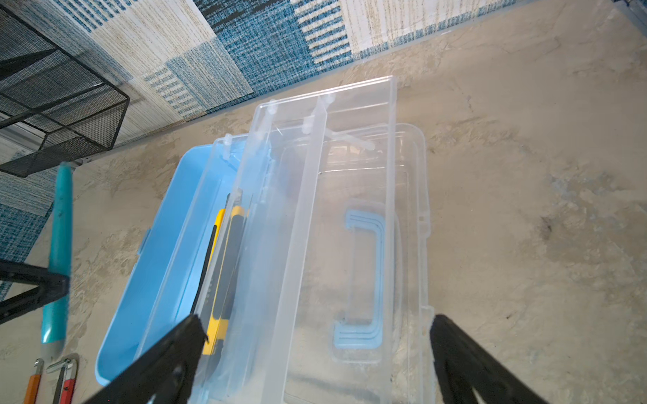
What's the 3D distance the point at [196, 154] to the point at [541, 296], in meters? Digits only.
0.416
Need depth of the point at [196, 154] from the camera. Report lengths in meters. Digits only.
0.341
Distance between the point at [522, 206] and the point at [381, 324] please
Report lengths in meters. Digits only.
0.169
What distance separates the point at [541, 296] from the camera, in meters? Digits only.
0.199
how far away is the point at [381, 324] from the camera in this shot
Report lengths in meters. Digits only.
0.228
